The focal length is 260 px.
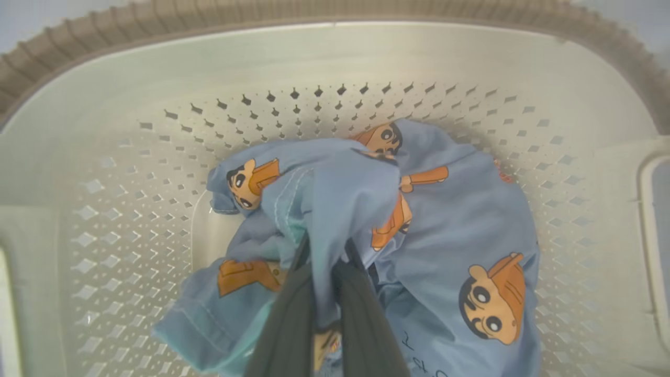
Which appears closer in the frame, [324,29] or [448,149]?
[324,29]

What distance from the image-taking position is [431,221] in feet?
0.49

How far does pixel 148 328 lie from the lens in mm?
153

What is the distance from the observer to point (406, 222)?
15.3 centimetres

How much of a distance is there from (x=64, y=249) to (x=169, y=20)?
0.10 m

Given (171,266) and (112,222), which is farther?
(171,266)

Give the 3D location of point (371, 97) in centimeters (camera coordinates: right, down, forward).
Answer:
(2.1, -5.8, 13.9)

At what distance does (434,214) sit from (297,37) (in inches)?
4.55

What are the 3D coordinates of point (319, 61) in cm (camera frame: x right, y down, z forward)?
(-0.5, -6.0, 10.6)

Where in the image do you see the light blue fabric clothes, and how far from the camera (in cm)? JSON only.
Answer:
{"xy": [460, 220], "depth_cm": 14.7}

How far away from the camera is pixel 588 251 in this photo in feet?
0.46

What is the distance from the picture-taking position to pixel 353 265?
8.0 centimetres

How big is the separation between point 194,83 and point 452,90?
12.7 cm

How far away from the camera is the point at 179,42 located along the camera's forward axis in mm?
82

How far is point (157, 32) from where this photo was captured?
0.08 metres

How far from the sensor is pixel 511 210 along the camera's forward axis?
0.501 ft

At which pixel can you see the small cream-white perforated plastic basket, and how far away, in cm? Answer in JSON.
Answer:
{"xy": [335, 58], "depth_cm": 10.6}

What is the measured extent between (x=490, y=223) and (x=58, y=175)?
0.684ft
